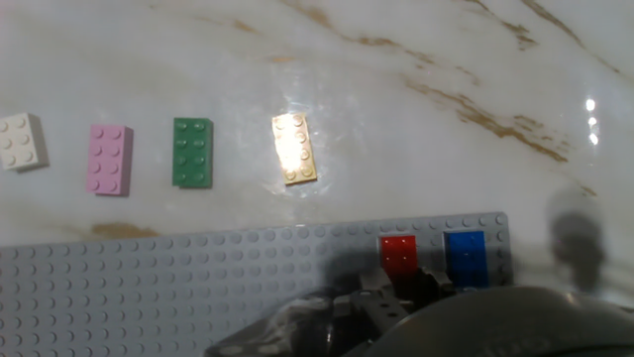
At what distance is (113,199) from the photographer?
8.53 inches

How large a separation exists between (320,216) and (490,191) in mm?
85

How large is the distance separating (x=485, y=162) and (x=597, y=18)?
0.309 ft

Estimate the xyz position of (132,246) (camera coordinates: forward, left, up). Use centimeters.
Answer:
(21.2, 9.0, -3.0)

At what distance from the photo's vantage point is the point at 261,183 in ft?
0.718

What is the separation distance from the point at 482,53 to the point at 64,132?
0.685 feet

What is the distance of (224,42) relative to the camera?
222mm

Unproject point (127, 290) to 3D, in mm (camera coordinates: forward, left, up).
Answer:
(212, 92, -51)

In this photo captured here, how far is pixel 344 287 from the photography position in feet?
0.701

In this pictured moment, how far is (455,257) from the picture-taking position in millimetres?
209

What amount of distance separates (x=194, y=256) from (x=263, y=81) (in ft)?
0.298

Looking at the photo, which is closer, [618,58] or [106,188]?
[106,188]

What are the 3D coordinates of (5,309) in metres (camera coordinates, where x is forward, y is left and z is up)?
(0.209, 0.149, -0.060)

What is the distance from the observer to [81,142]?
0.218 meters

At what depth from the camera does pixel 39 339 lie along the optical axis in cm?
20.9

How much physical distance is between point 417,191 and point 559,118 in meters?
0.080

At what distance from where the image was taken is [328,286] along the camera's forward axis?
0.702 ft

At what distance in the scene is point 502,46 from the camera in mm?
226

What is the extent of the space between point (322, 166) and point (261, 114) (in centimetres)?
3.9
